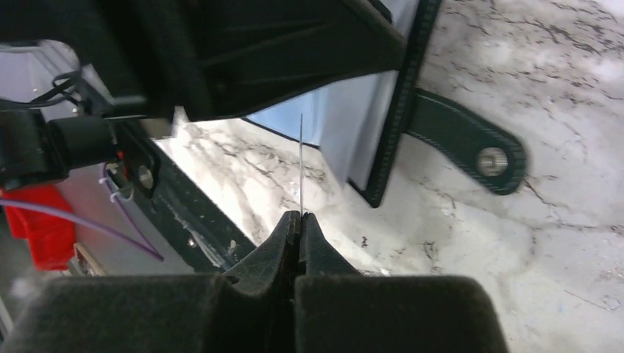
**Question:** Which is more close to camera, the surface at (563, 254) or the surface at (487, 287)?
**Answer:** The surface at (563, 254) sits closer.

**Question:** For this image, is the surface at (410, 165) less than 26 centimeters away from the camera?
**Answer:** Yes.

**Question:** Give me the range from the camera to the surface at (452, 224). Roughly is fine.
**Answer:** It's roughly 19 centimeters from the lens.

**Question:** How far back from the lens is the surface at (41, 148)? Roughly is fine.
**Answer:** That's 33 centimeters.

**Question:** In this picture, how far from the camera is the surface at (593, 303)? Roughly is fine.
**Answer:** Depth: 16 centimeters.

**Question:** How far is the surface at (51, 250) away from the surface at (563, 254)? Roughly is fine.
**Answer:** Around 86 centimeters, point to point.

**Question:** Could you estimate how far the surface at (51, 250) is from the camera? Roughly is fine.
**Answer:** The camera is 67 centimeters from the surface at (51, 250).

